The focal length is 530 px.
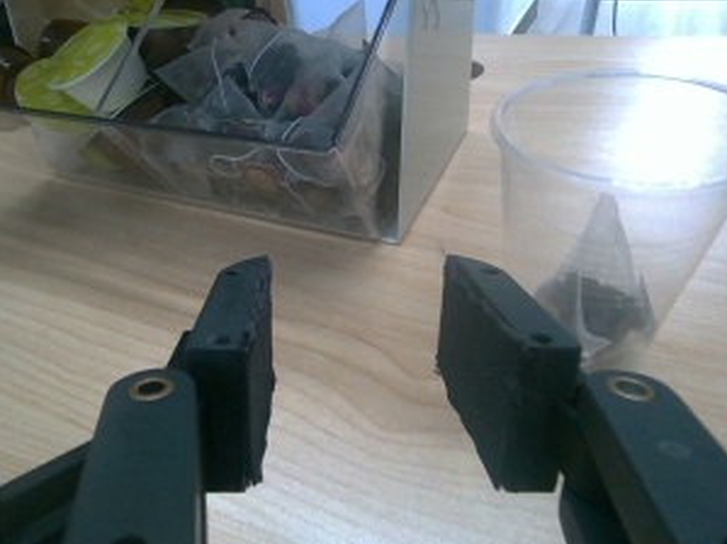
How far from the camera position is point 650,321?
16.9 centimetres

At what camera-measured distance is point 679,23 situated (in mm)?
2058

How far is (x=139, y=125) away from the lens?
0.742ft

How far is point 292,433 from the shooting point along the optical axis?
19.2cm

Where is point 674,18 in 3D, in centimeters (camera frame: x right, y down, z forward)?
(115.9, -95.3, 208.3)

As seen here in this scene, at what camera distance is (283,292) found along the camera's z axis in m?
0.248

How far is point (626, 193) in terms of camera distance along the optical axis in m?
0.132

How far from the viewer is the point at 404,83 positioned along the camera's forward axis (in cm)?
22.9

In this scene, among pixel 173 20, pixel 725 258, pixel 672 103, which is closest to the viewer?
pixel 672 103

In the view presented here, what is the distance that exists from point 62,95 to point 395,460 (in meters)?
0.236

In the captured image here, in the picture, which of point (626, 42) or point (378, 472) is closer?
point (378, 472)

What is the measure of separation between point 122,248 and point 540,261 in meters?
0.221

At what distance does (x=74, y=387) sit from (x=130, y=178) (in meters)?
0.144

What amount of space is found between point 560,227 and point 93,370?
19.3 cm

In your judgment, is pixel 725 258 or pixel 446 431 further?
pixel 725 258

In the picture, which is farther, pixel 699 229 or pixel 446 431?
pixel 446 431

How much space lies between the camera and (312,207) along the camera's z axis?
0.254 meters

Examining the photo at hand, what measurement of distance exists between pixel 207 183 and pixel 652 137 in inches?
7.75

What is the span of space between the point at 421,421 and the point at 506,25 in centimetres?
210.8

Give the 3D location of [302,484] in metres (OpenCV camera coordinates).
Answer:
(-0.021, 0.072, 0.177)

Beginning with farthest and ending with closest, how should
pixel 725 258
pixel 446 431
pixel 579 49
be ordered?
pixel 579 49, pixel 725 258, pixel 446 431

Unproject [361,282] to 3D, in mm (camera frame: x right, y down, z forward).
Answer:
(-2, 5, 249)

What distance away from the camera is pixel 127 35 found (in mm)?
257
